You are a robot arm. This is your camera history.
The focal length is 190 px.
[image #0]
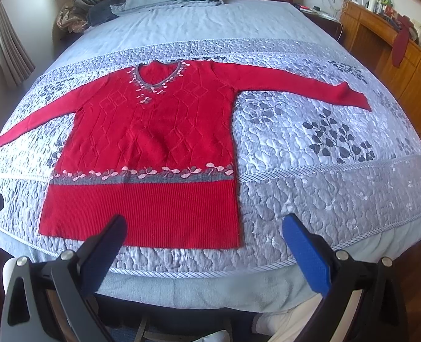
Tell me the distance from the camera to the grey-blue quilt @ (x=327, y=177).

313 millimetres.

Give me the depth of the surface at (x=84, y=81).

529 millimetres.

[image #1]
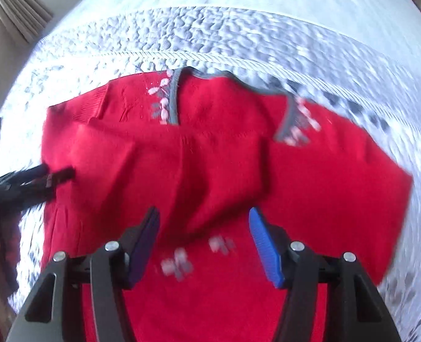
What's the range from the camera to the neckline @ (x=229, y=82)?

209 millimetres.

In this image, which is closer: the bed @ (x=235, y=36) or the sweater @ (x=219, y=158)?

The sweater.

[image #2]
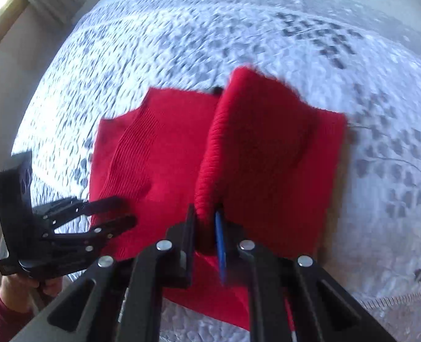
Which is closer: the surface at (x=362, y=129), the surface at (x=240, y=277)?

The surface at (x=240, y=277).

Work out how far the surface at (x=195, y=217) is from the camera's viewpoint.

112 millimetres.

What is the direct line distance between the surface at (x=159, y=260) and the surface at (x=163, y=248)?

8 millimetres.

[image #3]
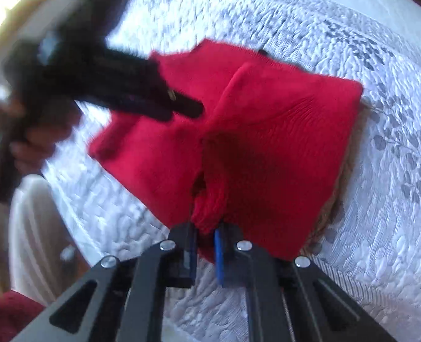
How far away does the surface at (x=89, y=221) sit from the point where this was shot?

240 millimetres.

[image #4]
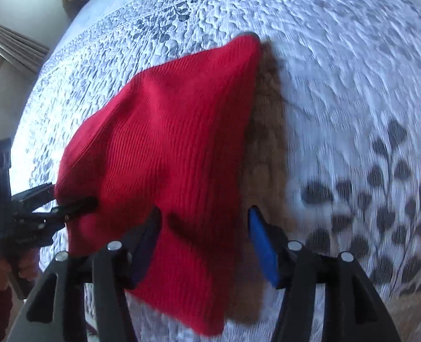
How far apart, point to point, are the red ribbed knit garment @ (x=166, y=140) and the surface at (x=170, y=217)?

57 millimetres.

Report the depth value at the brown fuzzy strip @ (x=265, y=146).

157 millimetres.

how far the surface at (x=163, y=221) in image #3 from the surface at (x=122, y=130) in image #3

138 millimetres.

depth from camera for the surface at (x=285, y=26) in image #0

747 millimetres.

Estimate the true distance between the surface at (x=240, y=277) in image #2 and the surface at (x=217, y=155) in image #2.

78 millimetres.

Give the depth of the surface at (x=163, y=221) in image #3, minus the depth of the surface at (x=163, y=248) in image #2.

120 millimetres.

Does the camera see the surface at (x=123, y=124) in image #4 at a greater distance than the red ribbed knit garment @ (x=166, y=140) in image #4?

Yes.

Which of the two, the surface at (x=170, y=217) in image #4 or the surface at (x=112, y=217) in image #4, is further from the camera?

The surface at (x=112, y=217) in image #4.

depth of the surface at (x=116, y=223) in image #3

224 millimetres.

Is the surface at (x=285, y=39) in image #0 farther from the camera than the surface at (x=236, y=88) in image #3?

Yes.

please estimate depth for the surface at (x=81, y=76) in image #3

87 millimetres.

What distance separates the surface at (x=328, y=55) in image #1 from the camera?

212 millimetres.

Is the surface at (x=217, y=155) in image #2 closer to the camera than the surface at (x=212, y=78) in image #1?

Yes.

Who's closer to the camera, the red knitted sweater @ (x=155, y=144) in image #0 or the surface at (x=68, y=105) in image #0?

The red knitted sweater @ (x=155, y=144) in image #0.

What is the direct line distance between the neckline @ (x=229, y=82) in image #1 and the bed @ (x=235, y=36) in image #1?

108 millimetres.

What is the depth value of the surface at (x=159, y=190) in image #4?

149 millimetres.

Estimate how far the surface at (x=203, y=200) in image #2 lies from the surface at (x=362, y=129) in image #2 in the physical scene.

236 millimetres.

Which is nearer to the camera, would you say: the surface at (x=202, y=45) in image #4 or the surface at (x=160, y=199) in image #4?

The surface at (x=160, y=199) in image #4.

